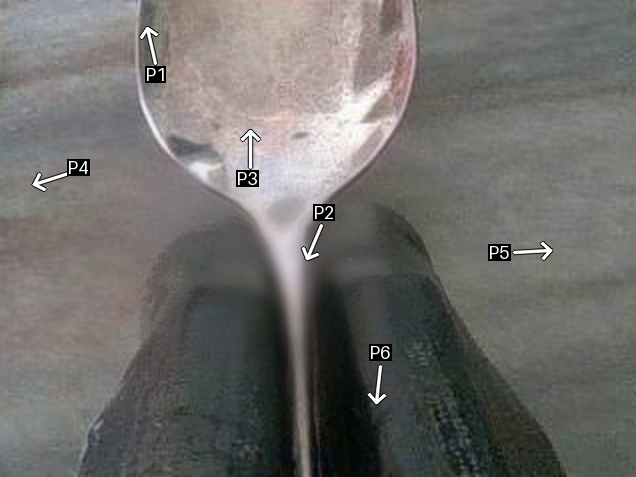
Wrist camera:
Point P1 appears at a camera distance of 0.13 m.
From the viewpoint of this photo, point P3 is 0.12 m away.
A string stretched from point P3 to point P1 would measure 0.03 m.
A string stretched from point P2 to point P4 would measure 0.05 m.
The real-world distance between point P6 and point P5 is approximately 0.04 m.
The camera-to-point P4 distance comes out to 0.12 m.
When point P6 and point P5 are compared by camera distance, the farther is point P5.
